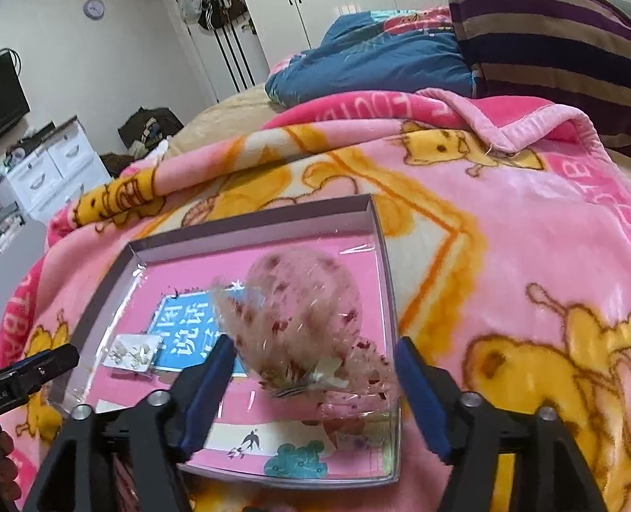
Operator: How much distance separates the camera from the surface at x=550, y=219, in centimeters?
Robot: Somewhere near 21.1 centimeters.
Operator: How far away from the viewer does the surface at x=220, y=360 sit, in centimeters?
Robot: It's about 9.5 centimeters away.
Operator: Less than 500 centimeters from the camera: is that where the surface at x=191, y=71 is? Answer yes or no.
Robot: yes
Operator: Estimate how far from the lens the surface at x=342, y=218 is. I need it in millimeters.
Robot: Approximately 274 millimeters.
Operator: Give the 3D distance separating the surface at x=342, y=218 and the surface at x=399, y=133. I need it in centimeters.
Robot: ~20.4 centimeters
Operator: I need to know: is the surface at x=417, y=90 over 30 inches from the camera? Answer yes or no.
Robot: no
